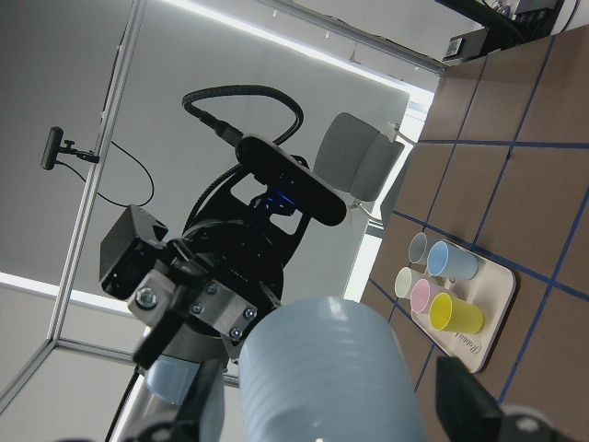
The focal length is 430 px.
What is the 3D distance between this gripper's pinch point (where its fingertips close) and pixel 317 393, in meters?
0.021

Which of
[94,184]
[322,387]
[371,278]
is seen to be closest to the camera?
[322,387]

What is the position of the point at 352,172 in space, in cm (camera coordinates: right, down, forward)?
(31.3, -26.8, 237.3)

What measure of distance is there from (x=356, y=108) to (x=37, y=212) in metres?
1.799

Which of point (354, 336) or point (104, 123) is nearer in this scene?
point (354, 336)

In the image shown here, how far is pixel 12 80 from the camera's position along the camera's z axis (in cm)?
213.8

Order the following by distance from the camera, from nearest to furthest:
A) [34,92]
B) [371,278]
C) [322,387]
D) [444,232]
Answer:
[322,387] < [444,232] < [371,278] < [34,92]

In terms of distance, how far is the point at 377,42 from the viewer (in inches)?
52.74

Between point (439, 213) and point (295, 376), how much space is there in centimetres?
105.9

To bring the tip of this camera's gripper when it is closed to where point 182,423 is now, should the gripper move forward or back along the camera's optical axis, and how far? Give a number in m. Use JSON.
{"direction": "back", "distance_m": 0.048}

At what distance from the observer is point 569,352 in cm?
65.5

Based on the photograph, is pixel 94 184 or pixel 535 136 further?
pixel 94 184

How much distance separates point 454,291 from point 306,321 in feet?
2.912

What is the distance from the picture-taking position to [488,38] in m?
1.155

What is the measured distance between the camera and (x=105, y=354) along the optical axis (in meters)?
1.630

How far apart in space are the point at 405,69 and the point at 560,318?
106.5 centimetres

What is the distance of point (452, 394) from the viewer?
0.135m

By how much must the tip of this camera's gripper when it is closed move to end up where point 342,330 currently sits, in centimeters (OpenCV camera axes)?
(0.6, -1.6, 0.3)

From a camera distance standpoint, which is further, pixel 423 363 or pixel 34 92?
pixel 34 92

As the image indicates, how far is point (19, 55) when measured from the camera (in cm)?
211.0

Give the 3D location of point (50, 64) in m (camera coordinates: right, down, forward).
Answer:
(-1.233, -0.782, 2.135)

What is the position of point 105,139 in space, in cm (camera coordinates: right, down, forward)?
(-56.0, -23.9, 125.4)

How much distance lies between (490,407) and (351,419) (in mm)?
41

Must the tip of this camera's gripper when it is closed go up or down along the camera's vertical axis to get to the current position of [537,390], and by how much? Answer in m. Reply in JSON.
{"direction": "down", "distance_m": 0.218}

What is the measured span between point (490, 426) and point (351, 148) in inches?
89.52

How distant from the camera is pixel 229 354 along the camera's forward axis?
0.237 meters

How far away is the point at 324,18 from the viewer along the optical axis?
133.8 centimetres
